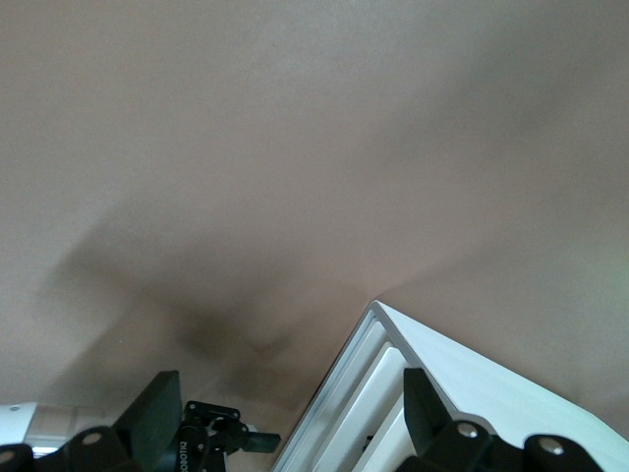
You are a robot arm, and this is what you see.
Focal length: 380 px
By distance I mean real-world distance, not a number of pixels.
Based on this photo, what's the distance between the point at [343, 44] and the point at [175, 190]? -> about 22.2cm
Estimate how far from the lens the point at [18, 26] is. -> about 33.8cm
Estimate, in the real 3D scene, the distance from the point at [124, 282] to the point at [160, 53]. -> about 23.4cm
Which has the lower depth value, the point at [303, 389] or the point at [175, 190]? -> the point at [175, 190]
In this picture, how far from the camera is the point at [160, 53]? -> about 35.6cm
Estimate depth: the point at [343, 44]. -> about 37.3cm
